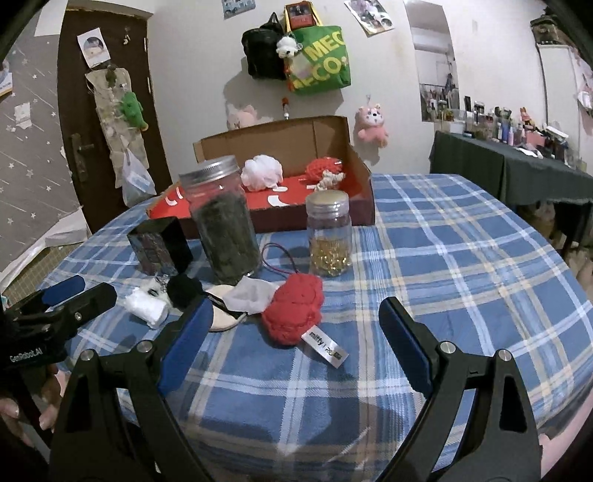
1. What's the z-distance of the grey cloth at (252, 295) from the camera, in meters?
0.185 m
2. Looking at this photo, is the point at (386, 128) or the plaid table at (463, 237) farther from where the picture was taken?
The point at (386, 128)
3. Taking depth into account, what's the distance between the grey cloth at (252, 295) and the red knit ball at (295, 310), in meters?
0.043 m
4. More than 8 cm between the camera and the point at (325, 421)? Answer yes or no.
Yes
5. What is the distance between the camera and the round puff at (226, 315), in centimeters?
18.4 cm
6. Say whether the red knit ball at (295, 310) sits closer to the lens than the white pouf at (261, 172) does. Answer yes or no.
Yes
